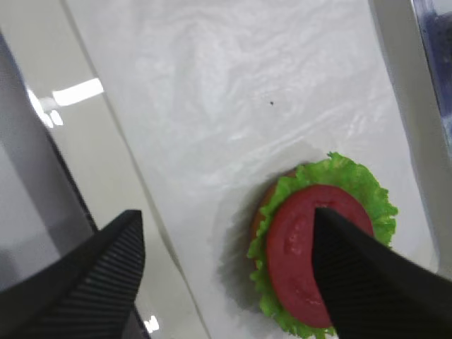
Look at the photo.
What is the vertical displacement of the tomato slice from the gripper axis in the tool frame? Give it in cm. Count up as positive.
-4.9

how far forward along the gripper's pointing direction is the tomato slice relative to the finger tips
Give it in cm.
6.8

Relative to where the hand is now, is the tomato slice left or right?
right

